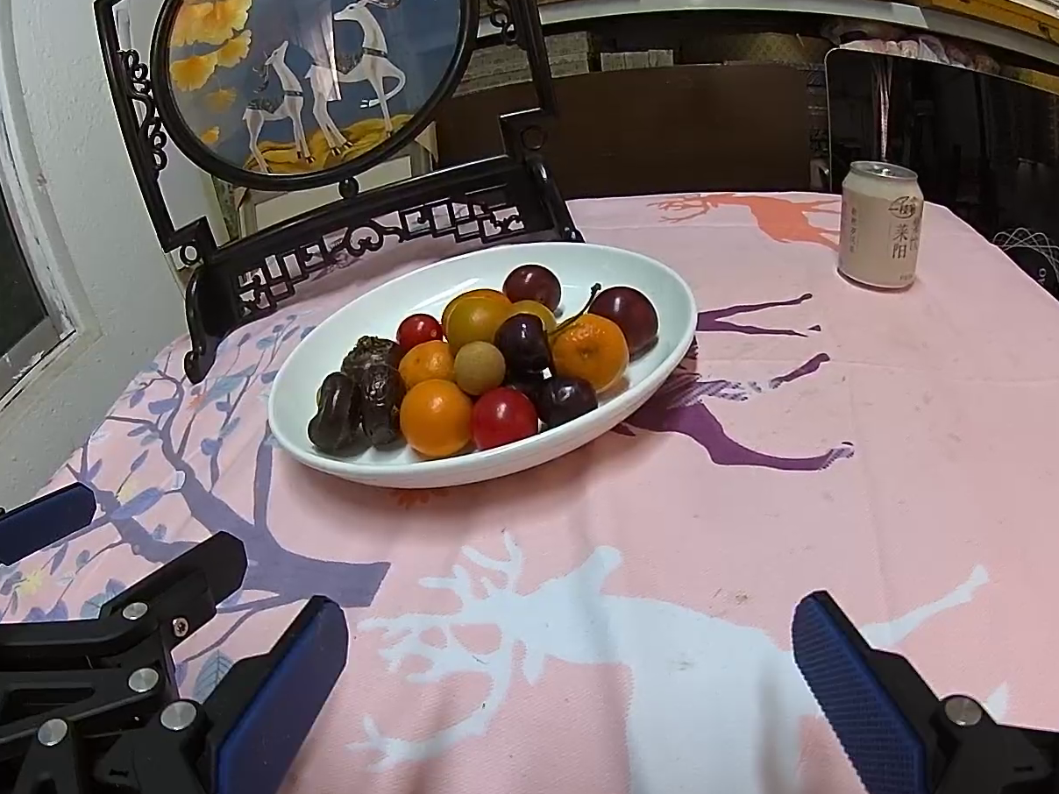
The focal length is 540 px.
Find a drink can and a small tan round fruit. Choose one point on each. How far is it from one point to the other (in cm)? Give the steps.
Drink can: pixel (880, 211), depth ~ 31.0 cm
Small tan round fruit: pixel (481, 365), depth ~ 23.7 cm
Offset in the image plane ~ 28.8 cm
Depth offset = 31.0 - 23.7 = 7.3 cm
Straight-line distance = sqrt(offset in the image plane**2 + depth offset**2) = sqrt(28.8**2 + 7.3**2) = 29.7 cm
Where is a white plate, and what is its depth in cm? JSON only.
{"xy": [579, 263], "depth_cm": 37.5}
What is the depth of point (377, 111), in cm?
39.2
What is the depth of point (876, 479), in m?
0.21
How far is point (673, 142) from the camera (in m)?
0.99
